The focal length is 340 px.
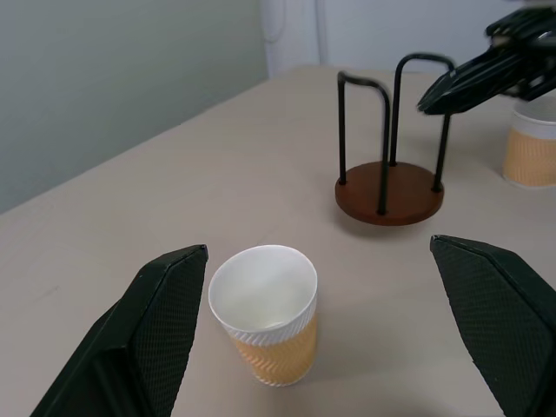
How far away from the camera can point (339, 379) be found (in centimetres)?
24.3

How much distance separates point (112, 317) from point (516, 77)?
1.016 feet

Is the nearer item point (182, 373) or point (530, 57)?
point (182, 373)

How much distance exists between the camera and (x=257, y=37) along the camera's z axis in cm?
90.4

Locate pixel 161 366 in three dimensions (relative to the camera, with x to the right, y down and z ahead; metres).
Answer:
(-0.024, 0.032, 0.069)

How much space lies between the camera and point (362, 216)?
0.322 meters

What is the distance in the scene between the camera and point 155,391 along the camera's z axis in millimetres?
66

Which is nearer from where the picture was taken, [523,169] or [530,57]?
[530,57]

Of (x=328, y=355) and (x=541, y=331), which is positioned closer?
(x=541, y=331)

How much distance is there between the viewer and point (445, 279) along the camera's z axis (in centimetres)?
9.8

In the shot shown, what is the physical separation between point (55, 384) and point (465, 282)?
8.9cm

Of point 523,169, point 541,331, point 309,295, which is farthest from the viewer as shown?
point 523,169

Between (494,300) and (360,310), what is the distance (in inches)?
8.63

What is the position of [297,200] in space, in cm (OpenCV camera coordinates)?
(2.3, -1.1, 40.6)

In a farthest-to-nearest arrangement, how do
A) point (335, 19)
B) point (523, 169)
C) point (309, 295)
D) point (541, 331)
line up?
point (335, 19)
point (523, 169)
point (309, 295)
point (541, 331)

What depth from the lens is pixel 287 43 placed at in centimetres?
92.1

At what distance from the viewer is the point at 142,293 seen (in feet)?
0.228

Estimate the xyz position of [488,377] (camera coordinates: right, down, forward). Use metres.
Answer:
(0.048, 0.038, 0.077)

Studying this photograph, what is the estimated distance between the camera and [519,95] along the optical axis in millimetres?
278

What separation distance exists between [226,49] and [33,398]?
81.2cm

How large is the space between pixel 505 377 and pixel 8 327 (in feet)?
1.311

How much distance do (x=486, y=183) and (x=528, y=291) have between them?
0.371 m

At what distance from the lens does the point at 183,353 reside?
8.1 centimetres
